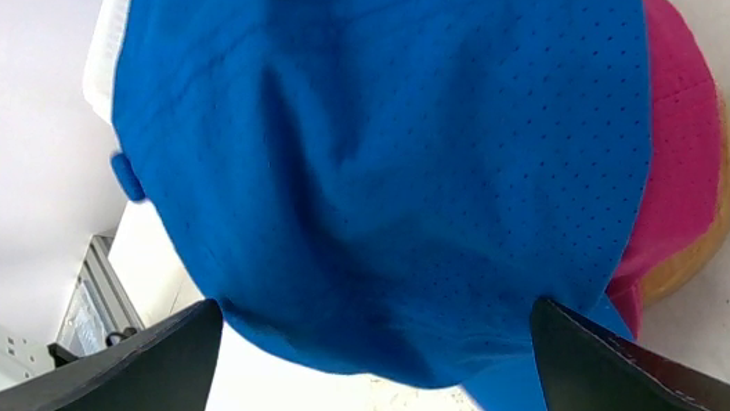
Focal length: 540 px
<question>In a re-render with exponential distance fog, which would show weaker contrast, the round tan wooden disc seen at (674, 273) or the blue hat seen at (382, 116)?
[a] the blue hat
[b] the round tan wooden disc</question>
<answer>b</answer>
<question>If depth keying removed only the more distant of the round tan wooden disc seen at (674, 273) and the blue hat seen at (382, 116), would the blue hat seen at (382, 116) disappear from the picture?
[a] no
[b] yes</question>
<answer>a</answer>
